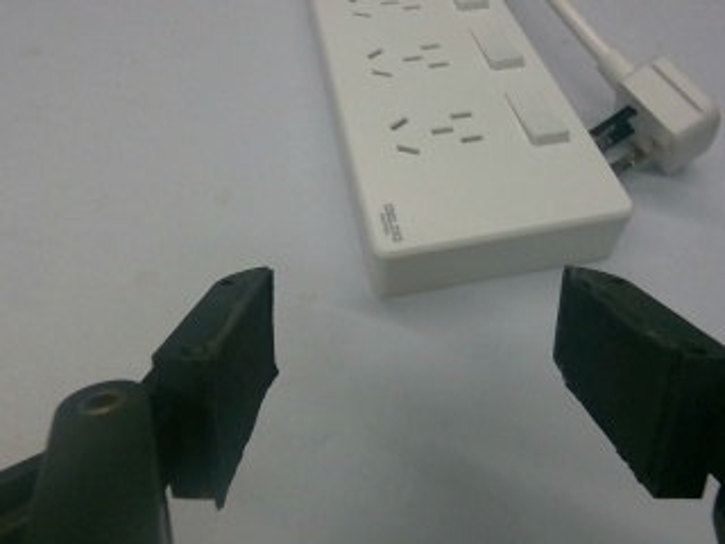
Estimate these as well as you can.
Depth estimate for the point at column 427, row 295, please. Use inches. The estimated depth of the point at column 427, row 295 from the camera is 6.6 in.
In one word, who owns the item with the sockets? Unknown
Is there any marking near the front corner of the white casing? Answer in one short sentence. Yes, there is small grey lettering printed near the corner.
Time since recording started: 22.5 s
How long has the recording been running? 22.5 seconds
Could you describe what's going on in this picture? A white power strip with sockets and switches lies on a pale, plain surface, with its cord and plug beside it at the upper right. Two dark gripper jaws reach in from the left and right edges, open and holding nothing.
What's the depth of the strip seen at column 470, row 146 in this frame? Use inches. From the look of it, the strip seen at column 470, row 146 is 6.7 in from the camera.
